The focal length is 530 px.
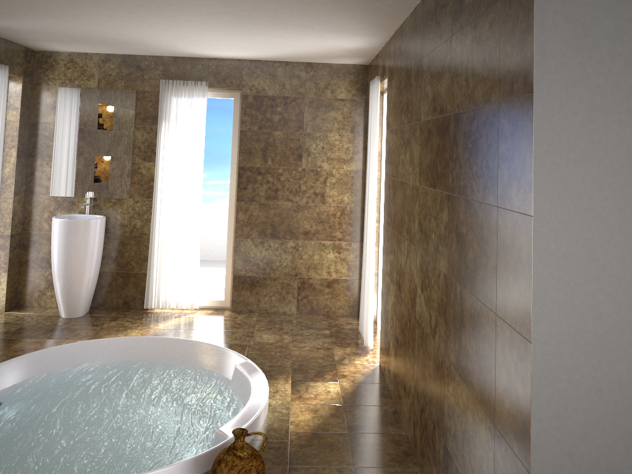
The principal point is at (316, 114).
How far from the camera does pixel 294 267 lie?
526 centimetres

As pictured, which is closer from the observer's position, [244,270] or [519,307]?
[519,307]

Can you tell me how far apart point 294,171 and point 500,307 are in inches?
144

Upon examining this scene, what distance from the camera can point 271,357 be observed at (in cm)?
379

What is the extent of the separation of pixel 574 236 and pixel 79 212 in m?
4.83

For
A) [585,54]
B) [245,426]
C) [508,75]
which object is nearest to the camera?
[585,54]

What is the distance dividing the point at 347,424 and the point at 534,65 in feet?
8.39

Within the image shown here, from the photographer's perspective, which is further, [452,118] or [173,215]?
[173,215]

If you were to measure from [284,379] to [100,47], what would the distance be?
11.1 ft

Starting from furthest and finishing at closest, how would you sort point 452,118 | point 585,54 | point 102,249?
point 102,249 > point 452,118 > point 585,54

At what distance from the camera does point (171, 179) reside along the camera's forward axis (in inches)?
207

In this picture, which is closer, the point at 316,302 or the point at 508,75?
the point at 508,75

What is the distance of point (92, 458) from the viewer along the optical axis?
2559 mm

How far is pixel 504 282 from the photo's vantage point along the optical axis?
1725 millimetres

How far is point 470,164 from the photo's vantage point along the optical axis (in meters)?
2.11

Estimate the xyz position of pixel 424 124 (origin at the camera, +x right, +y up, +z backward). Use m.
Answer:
(0.59, -0.05, -2.90)

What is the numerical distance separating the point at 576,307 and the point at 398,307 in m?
2.03

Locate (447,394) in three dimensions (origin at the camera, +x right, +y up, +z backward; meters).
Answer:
(0.57, -1.20, -2.29)

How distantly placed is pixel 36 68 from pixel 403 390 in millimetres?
4464

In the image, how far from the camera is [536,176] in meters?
1.55

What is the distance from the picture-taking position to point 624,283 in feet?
5.04

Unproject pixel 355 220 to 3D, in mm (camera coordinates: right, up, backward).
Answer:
(397, -1054, -5316)

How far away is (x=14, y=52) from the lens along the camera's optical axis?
4936 mm
